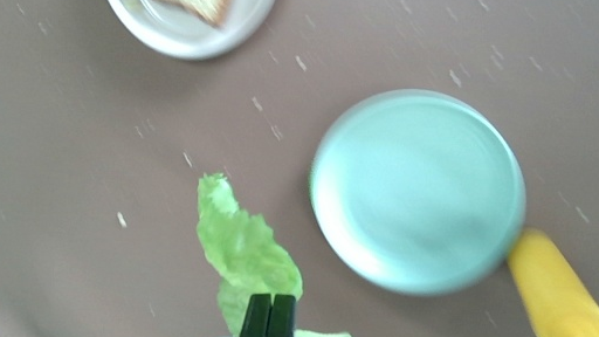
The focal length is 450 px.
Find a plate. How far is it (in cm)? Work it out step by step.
Position in the image: (417, 190)
Edge pixels: (346, 263), (488, 122)
Span in pixels = sqrt((488 - 346)^2 + (263 - 122)^2) = 200 px
True span ≈ 19.9 cm
Depth = focal length * true span / span in pixels = 450 * 19.9 / 200 = 44.8 cm
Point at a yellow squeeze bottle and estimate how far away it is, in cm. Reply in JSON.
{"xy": [571, 325], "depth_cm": 30.8}
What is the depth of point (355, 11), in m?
0.44
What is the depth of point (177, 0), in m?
0.46
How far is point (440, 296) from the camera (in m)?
0.48
